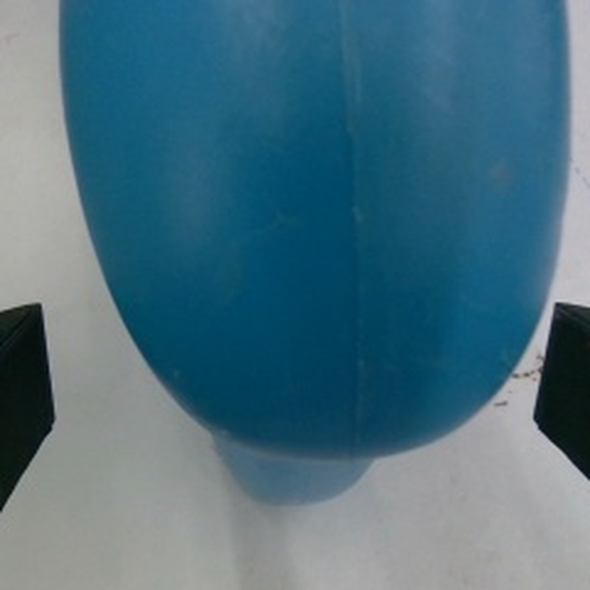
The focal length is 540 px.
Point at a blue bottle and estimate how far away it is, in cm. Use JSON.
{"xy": [320, 141], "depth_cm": 3.9}
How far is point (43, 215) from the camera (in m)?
0.235
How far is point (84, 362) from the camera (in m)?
0.208
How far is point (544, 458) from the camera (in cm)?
18.6
